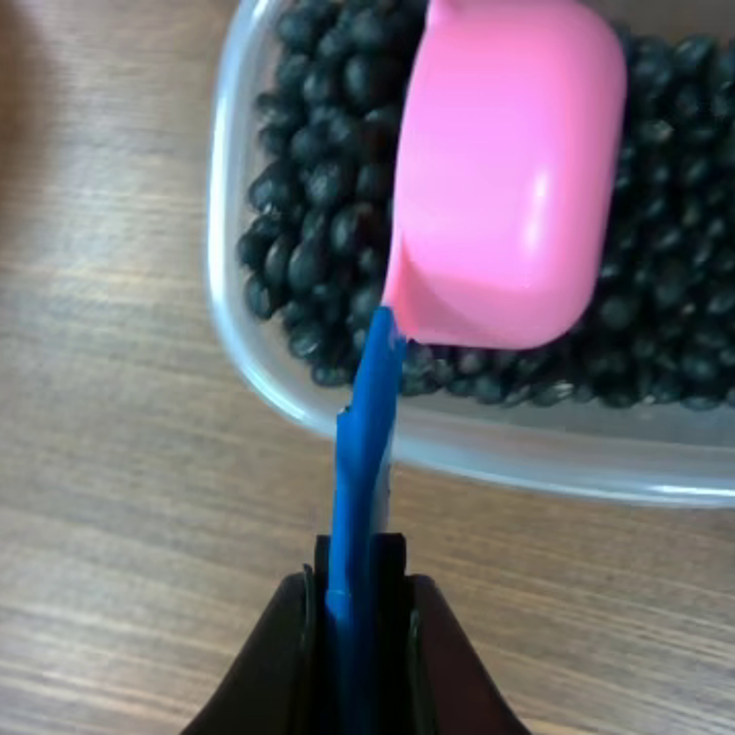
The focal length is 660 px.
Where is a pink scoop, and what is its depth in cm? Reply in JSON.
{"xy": [513, 121], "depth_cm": 12.2}
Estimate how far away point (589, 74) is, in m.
0.12
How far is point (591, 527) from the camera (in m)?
0.21
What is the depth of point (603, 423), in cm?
17.3
